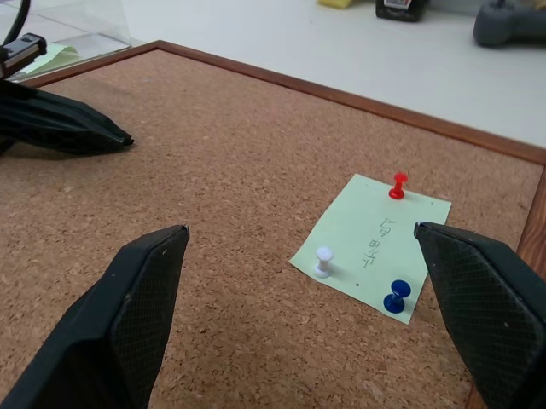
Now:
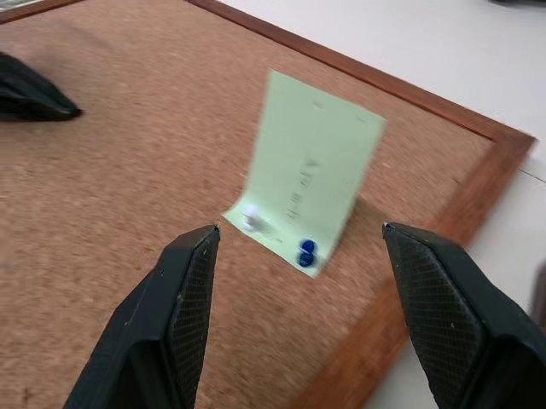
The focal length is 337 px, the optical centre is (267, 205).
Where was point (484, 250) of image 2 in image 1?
out of view
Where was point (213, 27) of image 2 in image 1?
[232, 82]
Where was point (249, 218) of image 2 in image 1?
[322, 263]
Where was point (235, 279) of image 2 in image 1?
[320, 334]
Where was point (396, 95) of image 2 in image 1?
[429, 130]
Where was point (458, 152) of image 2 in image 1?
[512, 178]
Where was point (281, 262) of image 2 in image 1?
[366, 308]
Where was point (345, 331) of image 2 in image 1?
[467, 387]
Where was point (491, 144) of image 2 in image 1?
[542, 168]
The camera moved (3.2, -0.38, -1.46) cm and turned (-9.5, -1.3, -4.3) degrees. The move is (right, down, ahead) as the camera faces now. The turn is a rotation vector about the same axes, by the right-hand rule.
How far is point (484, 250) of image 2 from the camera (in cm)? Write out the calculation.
In image 1: out of view, so can't triangulate
Depth ≈ 16.0 cm
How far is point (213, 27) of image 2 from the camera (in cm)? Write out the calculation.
In image 1: (232, 82)
Lens distortion: small
Corrected for the turn = (232, 82) rotated by (9.5, 1.3, 4.3) degrees = (249, 12)
Disparity in x = 249 - 213 = 36 px
Pixels from centre = 249 - 267 = -18 px
Depth = (focal length * move right - pixels from centre * move ahead) / disparity = (337 * 3.2 - (-18) * (-1.46)) / 36 = (1078.4 - 26.28) / 36 = 1052.12 / 36 = 29.2 cm
